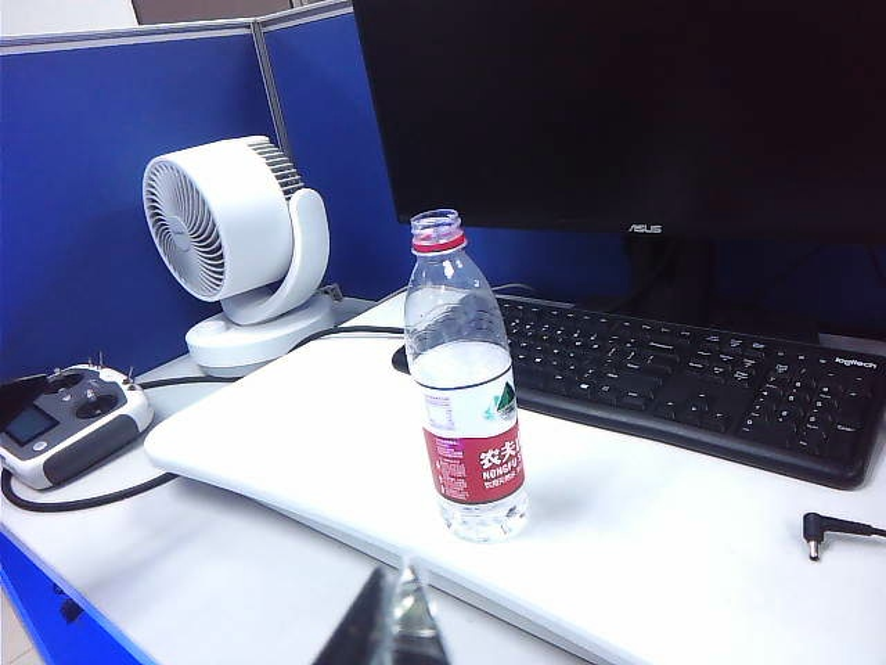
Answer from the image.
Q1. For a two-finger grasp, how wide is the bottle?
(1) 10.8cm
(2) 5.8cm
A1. (2)

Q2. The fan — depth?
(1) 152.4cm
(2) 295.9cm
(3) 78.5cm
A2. (3)

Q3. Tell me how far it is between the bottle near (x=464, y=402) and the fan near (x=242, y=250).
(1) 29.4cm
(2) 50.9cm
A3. (2)

